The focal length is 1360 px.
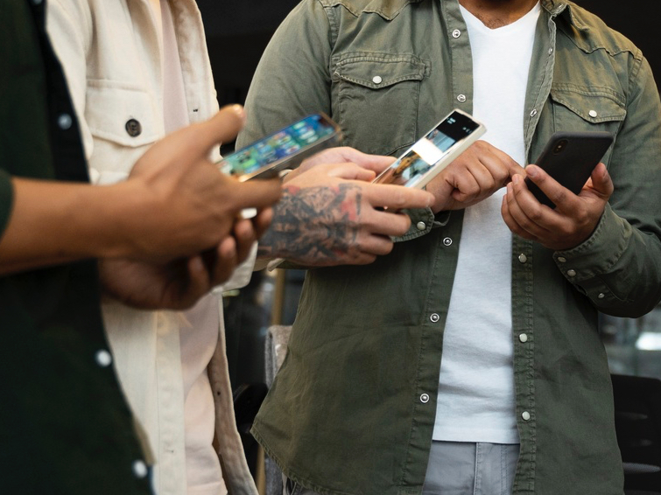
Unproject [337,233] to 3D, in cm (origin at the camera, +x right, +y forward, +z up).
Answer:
(1, 185, 2)

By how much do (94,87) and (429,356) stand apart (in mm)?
766

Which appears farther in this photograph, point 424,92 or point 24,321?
point 424,92

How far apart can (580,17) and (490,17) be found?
0.58ft

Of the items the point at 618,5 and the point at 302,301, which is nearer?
the point at 302,301

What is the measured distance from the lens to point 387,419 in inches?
80.6

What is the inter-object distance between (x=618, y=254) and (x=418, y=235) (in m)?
0.31

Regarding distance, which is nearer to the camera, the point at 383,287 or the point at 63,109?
the point at 63,109

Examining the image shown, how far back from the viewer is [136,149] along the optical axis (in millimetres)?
1515

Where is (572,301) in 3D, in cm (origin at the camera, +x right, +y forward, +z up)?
(38, 216, -9)

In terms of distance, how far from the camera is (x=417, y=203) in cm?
182

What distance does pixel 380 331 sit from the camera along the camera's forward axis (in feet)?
6.86

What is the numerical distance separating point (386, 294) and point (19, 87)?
103 cm

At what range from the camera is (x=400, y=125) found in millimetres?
2173

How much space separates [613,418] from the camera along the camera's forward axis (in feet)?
7.42

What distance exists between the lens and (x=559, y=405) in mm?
2092

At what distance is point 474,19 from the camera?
2261 mm

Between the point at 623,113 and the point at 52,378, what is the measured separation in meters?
1.41

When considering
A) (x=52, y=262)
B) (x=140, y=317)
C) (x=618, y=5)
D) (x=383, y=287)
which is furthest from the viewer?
(x=618, y=5)

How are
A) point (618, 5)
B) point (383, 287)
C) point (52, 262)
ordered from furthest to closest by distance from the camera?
1. point (618, 5)
2. point (383, 287)
3. point (52, 262)

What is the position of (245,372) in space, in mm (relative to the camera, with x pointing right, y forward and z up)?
(-497, 8525, -750)

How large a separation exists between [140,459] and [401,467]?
3.06ft

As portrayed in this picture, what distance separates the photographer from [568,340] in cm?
213
